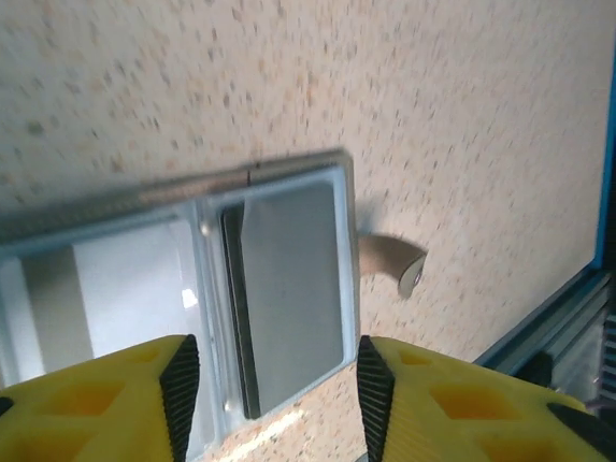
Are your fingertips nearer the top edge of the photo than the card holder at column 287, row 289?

no

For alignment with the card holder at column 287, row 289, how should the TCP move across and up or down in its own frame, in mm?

right by 4 mm; down by 32 mm

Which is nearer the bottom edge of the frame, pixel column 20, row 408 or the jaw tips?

pixel column 20, row 408

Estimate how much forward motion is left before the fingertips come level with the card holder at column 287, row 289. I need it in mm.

64 mm

